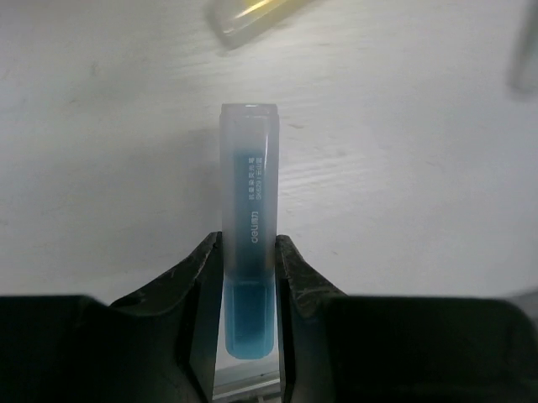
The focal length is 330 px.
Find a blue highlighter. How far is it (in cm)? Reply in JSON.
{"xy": [249, 185], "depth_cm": 13.1}
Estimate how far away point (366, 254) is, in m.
0.219
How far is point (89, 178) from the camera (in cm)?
18.1
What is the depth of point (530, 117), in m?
0.208
